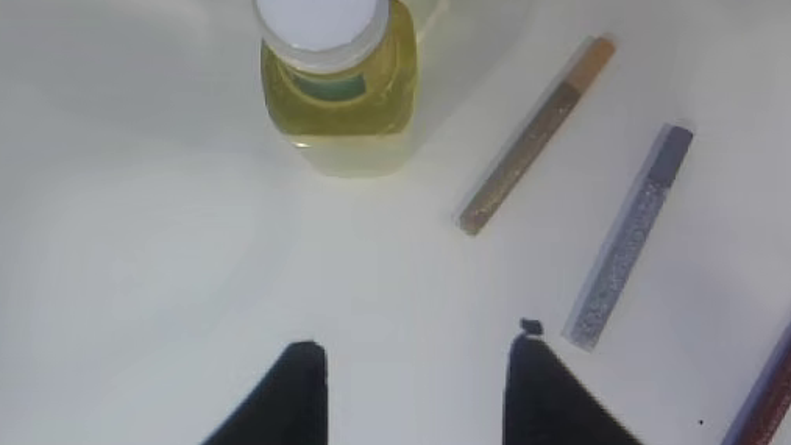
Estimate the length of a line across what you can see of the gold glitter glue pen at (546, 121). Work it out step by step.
Real span ≈ 13.1 cm
Edge pixels: (465, 230), (608, 39)
Apparent span = √((608 - 465)² + (230 - 39)²) = 239 px
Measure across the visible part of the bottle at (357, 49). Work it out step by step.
Real span ≈ 5.8 cm
Edge pixels: (261, 59), (415, 43)
Apparent span = √((415 - 261)² + (59 - 43)²) = 155 px
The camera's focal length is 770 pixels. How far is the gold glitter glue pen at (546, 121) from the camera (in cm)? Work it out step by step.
Depth = focal length · real span / apparent span = 770 · 13.1 / 239 = 42.2 cm
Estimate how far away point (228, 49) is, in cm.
43.0
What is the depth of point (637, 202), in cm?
41.4
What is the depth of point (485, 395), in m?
0.41
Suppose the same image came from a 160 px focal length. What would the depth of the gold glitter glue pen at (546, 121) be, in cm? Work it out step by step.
Depth = focal length · real span / apparent span = 160 · 13.1 / 239 = 8.8 cm
